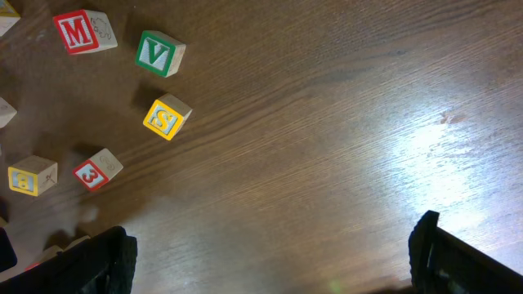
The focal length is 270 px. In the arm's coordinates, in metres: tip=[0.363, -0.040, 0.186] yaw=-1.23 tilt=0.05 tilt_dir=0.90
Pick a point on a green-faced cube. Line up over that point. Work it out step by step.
Green-faced cube: at (160, 50)
Where the gripper would land: (265, 109)
Offset right in the picture ≈ -0.091 m
Offset up in the picture ≈ 0.059 m
Picture right, in the arm's axes = (cos(yaw), sin(yaw)) = (cos(-1.23), sin(-1.23)) = (0.334, -0.942)
Picture up, in the arm's axes = (-sin(yaw), cos(yaw)) = (0.942, 0.334)
Move = offset right · picture right + offset up · picture up = -0.091 · (0.334, -0.942) + 0.059 · (0.942, 0.334) = (0.025, 0.105) m
Target = tip + move = (0.363, -0.040) + (0.025, 0.105) = (0.388, 0.065) m
Length of the move = √(0.025² + 0.105²) = 0.108 m
Lined up before the move (within 0.02 m)? 0.108 ≥ 0.02, so no
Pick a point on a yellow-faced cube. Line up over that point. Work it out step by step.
Yellow-faced cube: at (169, 113)
Where the gripper would land: (265, 109)
Offset right in the picture ≈ -0.090 m
Offset up in the picture ≈ 0.003 m
Picture right, in the arm's axes = (cos(yaw), sin(yaw)) = (cos(-1.23), sin(-1.23)) = (0.334, -0.942)
Picture up, in the arm's axes = (-sin(yaw), cos(yaw)) = (0.942, 0.334)
Move = offset right · picture right + offset up · picture up = -0.090 · (0.334, -0.942) + 0.003 · (0.942, 0.334) = (-0.027, 0.086) m
Target = tip + move = (0.363, -0.040) + (-0.027, 0.086) = (0.336, 0.046) m
Length of the move = √((-0.027)² + 0.086²) = 0.090 m
Lined up before the move (within 0.02 m)? 0.090 ≥ 0.02, so no
